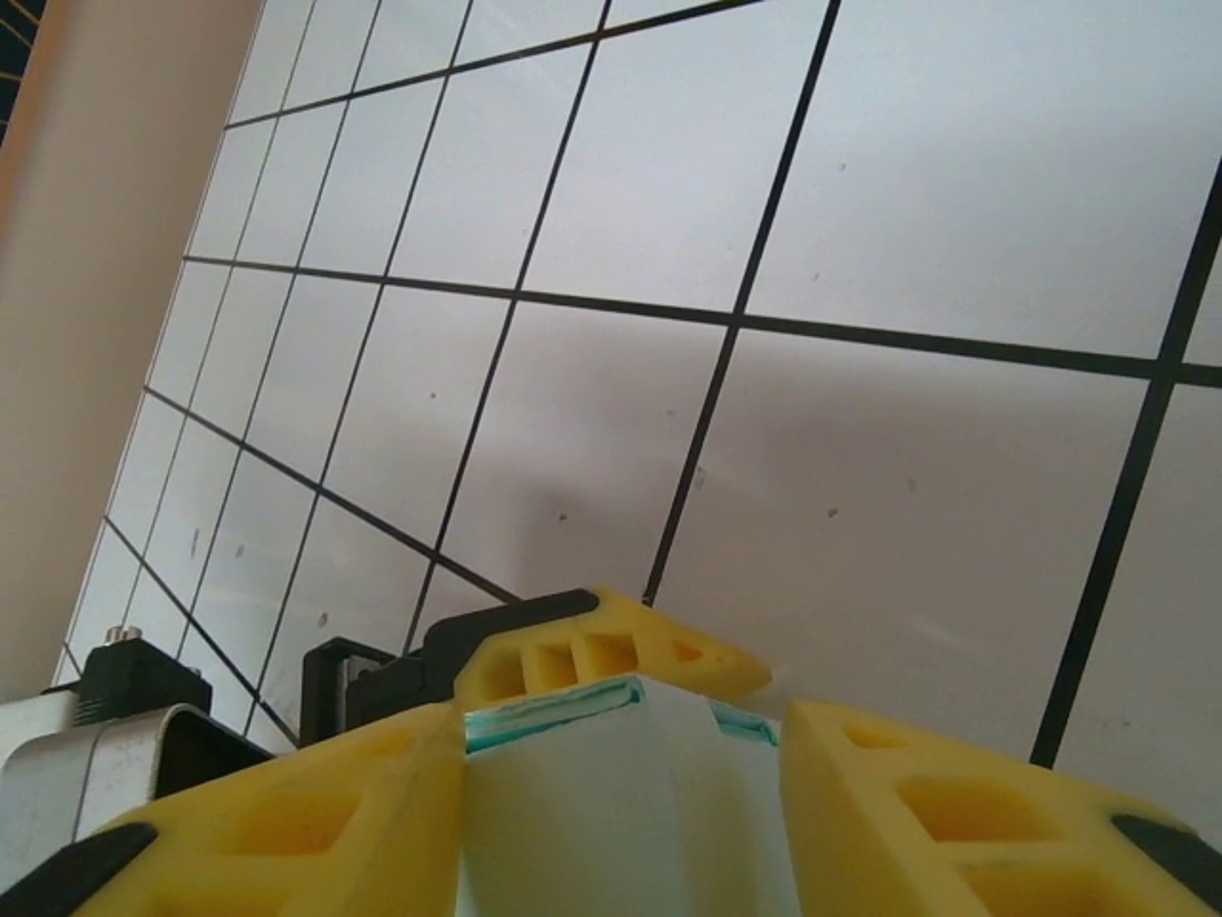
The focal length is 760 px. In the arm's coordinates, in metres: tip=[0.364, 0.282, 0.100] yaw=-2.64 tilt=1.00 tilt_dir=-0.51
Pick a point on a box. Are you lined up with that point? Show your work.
Box: pixel (611, 805)
Going straight down, the gripper lands at: (627, 745)
Offset right in the picture ≈ 0.007 m, ignoring height (the point only appears left of the landing spot because of the viewpoint)
Offset up in the picture ≈ -0.006 m
Picture right, in the arm's axes = (cos(yaw), sin(yaw)) = (cos(-2.64), sin(-2.64)) = (-0.877, -0.481)
Picture up, in the arm's axes = (-sin(yaw), cos(yaw)) = (0.481, -0.877)
Move = offset right · picture right + offset up · picture up = 0.007 · (-0.877, -0.481) + (-0.006) · (0.481, -0.877) = (-0.009, 0.002) m
New position = tip + move = (0.364, 0.282) + (-0.009, 0.002) = (0.355, 0.284) m
Length of the move = √((-0.009)² + 0.002²) = 0.009 m
Lined up (within 0.02 m)? 0.009 < 0.02, so yes
